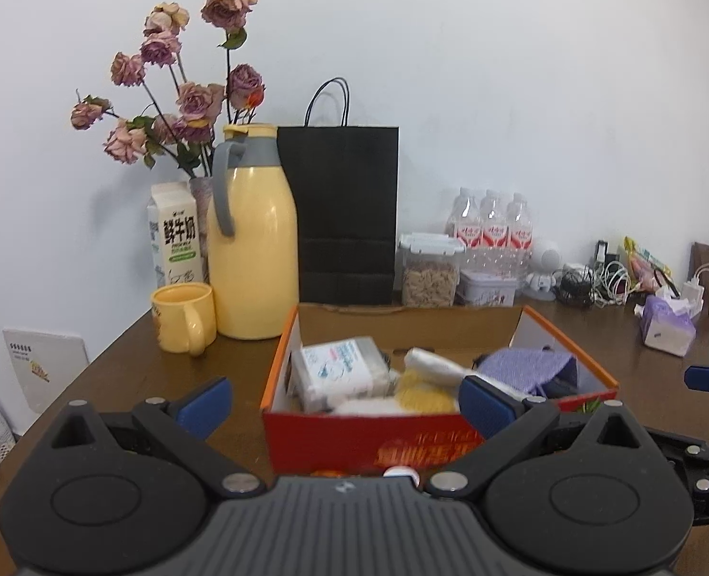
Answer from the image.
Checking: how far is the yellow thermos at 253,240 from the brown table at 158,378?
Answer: roughly 22.9 centimeters
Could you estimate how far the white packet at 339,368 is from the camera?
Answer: roughly 33.0 centimeters
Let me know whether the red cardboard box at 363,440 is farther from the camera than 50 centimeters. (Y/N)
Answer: N
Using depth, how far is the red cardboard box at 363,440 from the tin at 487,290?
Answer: roughly 47.5 centimeters
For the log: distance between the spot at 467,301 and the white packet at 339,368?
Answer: roughly 40.8 centimeters
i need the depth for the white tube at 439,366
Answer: roughly 27.3 centimeters
